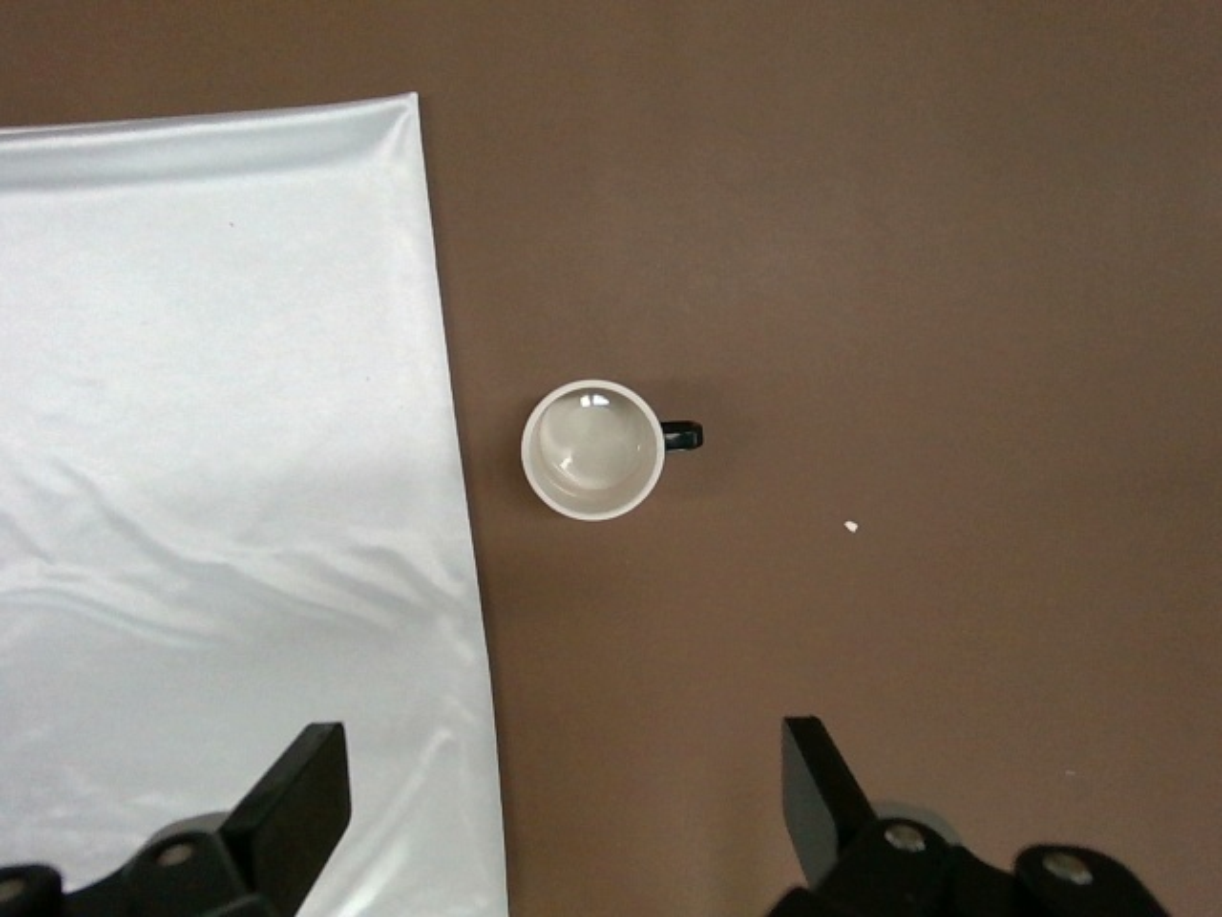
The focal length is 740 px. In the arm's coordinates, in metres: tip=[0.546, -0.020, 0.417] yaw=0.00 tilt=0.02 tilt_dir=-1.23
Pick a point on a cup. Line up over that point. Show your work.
Cup: pixel (596, 444)
Where the gripper would land: (593, 468)
Gap right in the picture ~ 0.003 m
Gap up in the picture ~ 0.019 m
Picture right, in the arm's axes = (cos(yaw), sin(yaw)) = (cos(0.00), sin(0.00)) = (1.000, 0.000)
Picture up, in the arm's axes = (-sin(yaw), cos(yaw)) = (0.000, 1.000)
Move = gap right * picture right + gap up * picture up = 0.003 * (1.000, 0.000) + 0.019 * (0.000, 1.000) = (0.003, 0.019) m
Goal = tip + move = (0.546, -0.020) + (0.003, 0.019) = (0.549, -0.001) m
Distance to move = sqrt(0.003**2 + 0.019**2) = 0.019 m
Lined up before moving (within 0.02 m)? 0.019 < 0.02, so yes
